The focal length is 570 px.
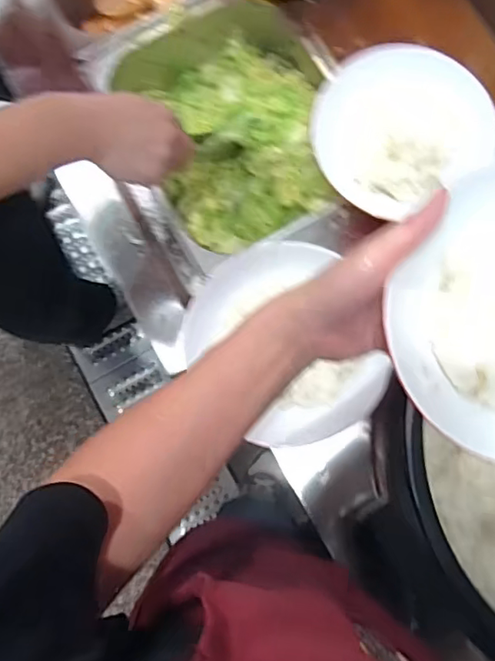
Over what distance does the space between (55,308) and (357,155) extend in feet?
2.807

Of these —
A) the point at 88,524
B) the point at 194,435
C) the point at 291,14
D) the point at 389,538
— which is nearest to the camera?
the point at 88,524

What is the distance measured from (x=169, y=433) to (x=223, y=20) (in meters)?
0.612

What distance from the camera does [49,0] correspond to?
0.778 metres

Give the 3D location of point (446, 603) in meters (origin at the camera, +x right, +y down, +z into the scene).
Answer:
(0.169, 0.230, 0.455)

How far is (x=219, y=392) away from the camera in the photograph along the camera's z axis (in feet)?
1.183

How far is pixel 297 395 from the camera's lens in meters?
0.552

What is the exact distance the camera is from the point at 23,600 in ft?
0.803

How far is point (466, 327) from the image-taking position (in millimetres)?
373

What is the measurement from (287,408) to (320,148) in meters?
0.283

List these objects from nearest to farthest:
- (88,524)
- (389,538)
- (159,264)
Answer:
1. (88,524)
2. (389,538)
3. (159,264)

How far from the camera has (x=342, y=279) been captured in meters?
0.354

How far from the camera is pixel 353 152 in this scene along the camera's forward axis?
2.039 ft

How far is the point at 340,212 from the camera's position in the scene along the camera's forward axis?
2.190 ft

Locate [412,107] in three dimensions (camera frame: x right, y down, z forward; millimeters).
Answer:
(181, -240, 611)

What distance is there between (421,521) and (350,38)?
639 millimetres

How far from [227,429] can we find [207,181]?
458 millimetres

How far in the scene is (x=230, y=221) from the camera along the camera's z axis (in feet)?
2.514

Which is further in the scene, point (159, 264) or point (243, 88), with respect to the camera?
point (243, 88)

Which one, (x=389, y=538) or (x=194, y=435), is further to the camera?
(x=389, y=538)

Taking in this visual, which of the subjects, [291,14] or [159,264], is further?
[291,14]

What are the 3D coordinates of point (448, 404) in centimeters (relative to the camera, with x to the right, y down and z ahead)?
(13.4, 5.0, 36.4)

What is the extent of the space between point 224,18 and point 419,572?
690mm
